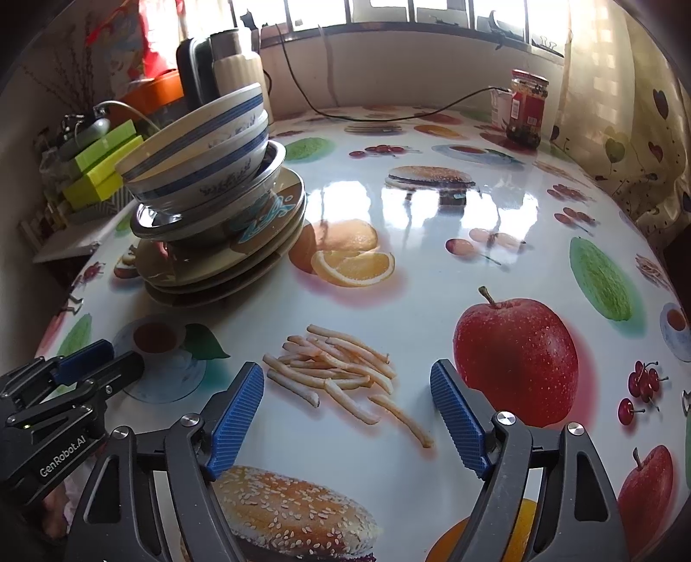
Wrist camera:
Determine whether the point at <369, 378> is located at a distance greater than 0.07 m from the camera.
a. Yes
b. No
a.
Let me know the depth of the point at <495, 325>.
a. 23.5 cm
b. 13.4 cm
b.
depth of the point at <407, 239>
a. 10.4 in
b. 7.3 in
b.
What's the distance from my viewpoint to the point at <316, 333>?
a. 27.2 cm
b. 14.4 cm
b.
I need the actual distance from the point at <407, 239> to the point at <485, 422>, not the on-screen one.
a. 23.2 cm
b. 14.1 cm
b.
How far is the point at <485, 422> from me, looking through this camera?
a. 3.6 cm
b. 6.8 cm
b.
